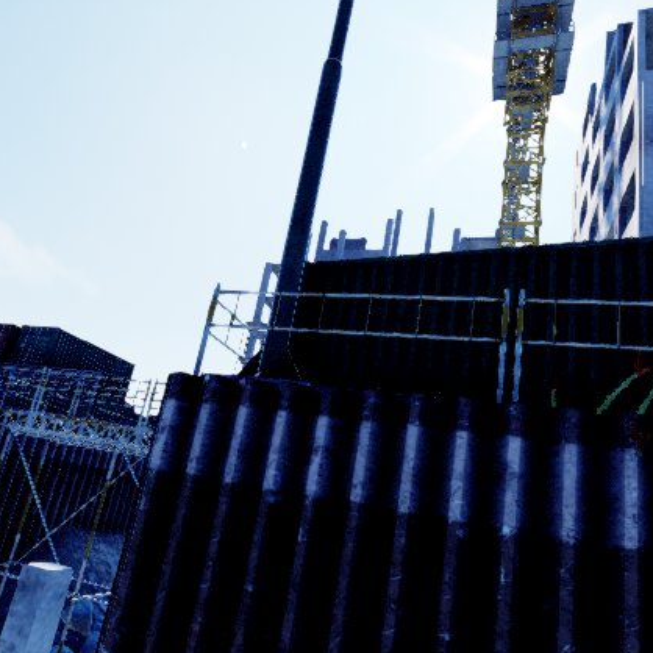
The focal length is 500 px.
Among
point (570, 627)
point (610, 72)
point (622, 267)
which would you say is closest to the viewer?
point (570, 627)

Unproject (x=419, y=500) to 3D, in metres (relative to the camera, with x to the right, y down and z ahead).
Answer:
(0.94, 1.79, 4.98)

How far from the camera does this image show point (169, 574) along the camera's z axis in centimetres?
530

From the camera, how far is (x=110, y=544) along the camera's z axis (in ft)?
69.5

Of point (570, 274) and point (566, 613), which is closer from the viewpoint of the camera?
point (566, 613)

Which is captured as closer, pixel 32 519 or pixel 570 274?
pixel 570 274

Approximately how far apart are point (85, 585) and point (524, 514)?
1942cm

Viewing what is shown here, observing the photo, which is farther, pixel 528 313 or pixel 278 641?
pixel 528 313

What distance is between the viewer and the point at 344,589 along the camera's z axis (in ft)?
15.6

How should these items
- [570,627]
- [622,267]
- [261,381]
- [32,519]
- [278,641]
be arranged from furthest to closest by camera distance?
[32,519] → [622,267] → [261,381] → [278,641] → [570,627]

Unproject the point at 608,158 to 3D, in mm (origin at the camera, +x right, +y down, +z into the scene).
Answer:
(16263, -9532, 30071)

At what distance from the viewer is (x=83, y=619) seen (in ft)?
52.9

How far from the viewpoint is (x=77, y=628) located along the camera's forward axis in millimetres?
16035

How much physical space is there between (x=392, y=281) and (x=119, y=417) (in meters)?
24.2

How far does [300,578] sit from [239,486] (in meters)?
1.22

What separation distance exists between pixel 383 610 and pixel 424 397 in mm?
2141

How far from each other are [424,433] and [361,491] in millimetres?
892

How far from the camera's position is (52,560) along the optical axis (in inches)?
715

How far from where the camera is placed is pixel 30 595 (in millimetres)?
8421

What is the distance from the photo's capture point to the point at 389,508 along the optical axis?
5025 mm

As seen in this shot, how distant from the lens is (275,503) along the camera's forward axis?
17.5 ft

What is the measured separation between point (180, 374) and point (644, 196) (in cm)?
2292

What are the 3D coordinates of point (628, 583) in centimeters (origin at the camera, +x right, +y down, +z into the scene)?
(259, 222, 417)
